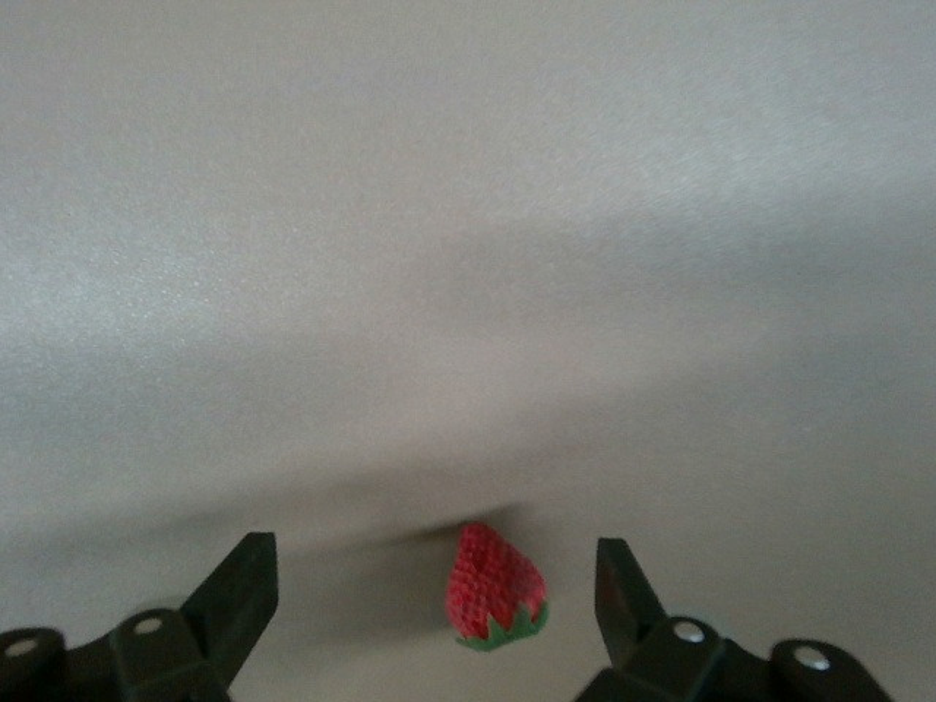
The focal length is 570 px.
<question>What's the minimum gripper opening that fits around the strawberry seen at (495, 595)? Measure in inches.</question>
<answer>1.2</answer>
